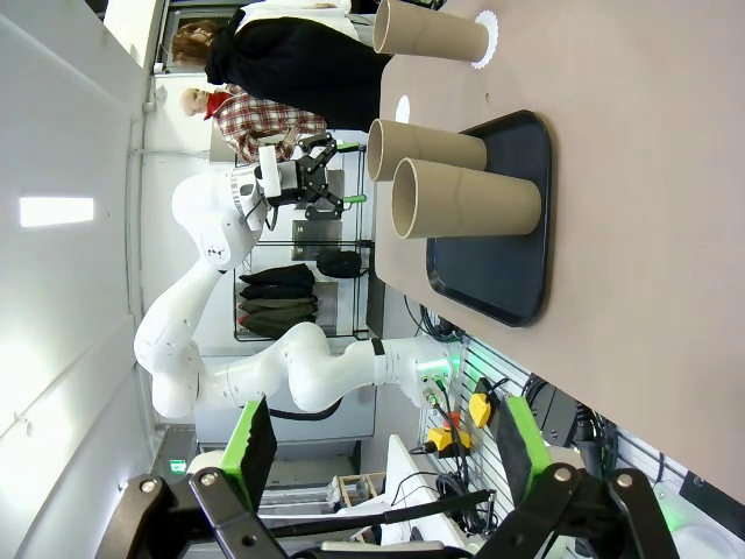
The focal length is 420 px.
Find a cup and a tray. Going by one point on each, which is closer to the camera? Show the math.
Cup: pixel (440, 200), depth ≈ 40.8 cm
Tray: pixel (492, 274), depth ≈ 56.4 cm
Depths: 40.8 < 56.4
Closer to the camera: cup
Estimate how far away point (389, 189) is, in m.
1.036
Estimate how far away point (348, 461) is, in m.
4.901
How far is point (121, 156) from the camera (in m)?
3.378
